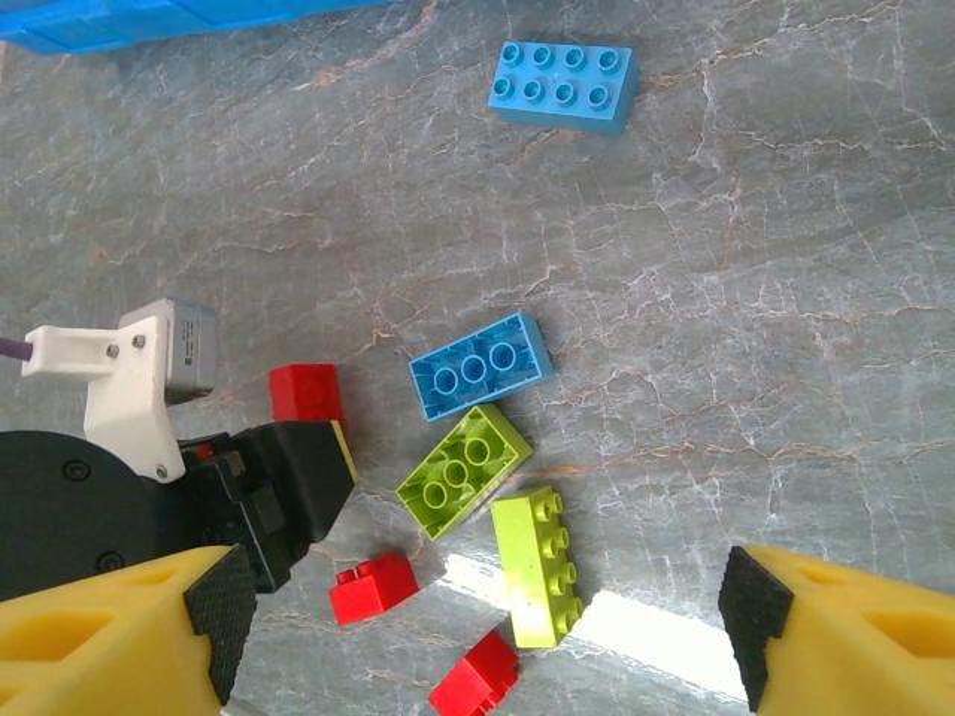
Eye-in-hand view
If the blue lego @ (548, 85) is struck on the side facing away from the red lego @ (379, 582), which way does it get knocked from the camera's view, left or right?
left
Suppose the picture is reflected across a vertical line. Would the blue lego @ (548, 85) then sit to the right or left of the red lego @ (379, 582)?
left
